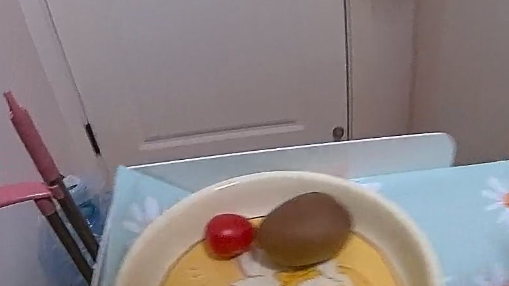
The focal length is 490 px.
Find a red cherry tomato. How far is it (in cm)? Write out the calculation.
Position in the image: (228, 234)
Edge pixels: (204, 236), (254, 236)
Apparent size = 254 - 204 = 50 px
Real size ≈ 3.4 cm
Depth = focal length · real size / apparent size = 490 · 3.4 / 50 = 33.3 cm
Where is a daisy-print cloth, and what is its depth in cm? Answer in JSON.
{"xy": [482, 241], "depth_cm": 32.5}
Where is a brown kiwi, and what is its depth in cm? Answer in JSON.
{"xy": [303, 229], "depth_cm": 31.4}
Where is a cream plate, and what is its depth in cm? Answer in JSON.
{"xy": [138, 268], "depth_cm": 32.0}
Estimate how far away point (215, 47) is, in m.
1.240
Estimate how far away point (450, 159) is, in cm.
37.6
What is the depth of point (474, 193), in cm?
36.0
